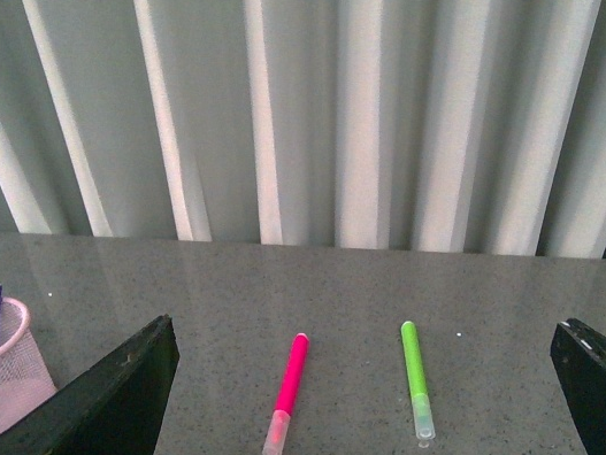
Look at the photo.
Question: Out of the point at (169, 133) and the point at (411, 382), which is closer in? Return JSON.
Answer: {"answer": "point at (411, 382)"}

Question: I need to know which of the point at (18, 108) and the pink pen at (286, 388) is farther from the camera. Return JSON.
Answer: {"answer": "point at (18, 108)"}

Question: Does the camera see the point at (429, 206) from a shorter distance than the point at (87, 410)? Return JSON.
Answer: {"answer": false}

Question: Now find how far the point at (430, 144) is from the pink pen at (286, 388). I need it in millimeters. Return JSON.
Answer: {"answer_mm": 351}

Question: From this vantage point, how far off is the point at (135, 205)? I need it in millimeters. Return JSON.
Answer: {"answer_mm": 687}

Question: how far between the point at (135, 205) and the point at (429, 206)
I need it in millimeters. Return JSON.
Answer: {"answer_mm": 426}

